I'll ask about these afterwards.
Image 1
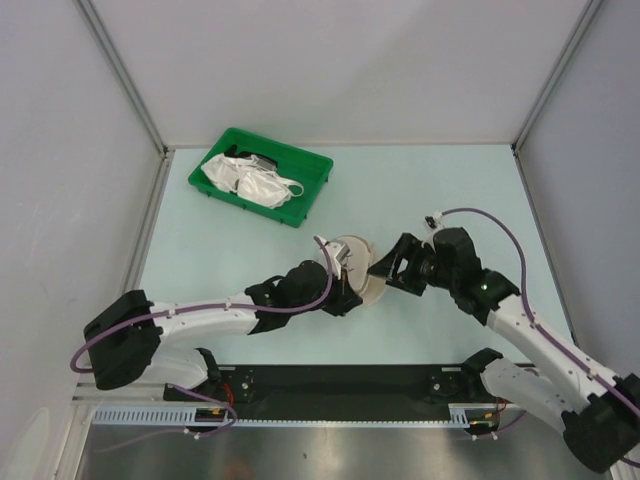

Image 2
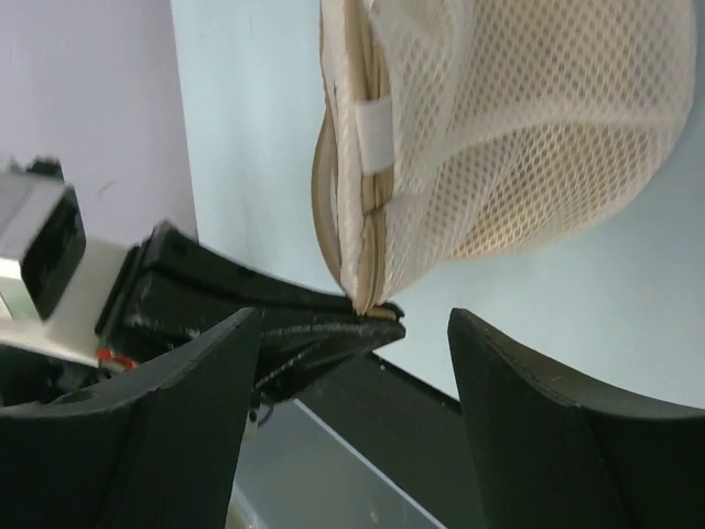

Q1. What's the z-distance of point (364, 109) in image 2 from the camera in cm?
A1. 14.3

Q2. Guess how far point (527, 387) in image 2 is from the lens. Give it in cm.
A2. 8.0

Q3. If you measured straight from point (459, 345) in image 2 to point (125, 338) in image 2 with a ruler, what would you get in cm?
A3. 13.2

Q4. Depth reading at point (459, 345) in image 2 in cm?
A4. 13.3

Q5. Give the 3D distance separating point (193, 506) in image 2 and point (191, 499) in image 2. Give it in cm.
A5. 0.2

